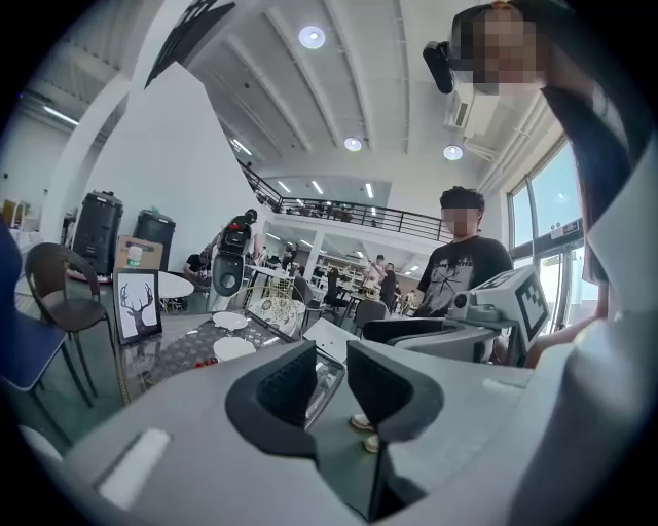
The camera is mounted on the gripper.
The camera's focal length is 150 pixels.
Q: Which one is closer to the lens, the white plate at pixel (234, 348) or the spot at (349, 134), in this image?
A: the white plate at pixel (234, 348)
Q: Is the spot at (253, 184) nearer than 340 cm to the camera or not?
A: no
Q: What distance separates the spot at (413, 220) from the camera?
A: about 432.5 cm
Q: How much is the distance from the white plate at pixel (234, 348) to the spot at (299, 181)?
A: about 690.2 cm
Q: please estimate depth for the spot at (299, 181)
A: about 603.9 cm
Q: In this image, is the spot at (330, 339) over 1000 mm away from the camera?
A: yes
